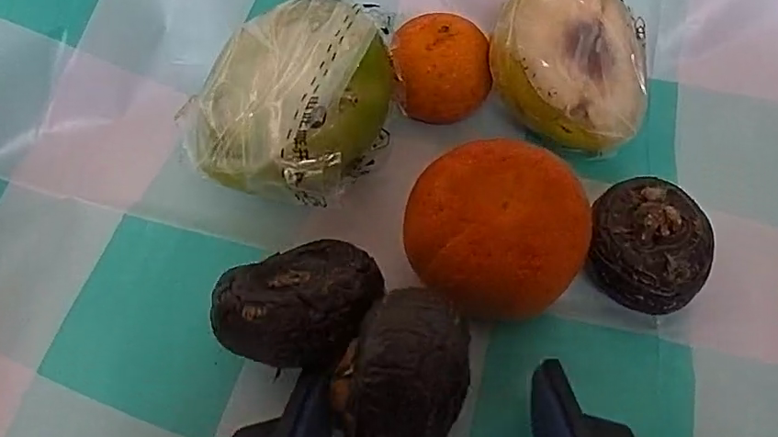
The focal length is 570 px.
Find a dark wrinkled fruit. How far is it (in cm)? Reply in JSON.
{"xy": [297, 308], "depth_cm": 11.4}
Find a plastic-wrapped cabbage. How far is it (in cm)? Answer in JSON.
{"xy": [287, 117], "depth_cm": 13.7}
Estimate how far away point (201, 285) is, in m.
0.145
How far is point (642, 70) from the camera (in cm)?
18.5
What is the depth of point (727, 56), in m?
0.197
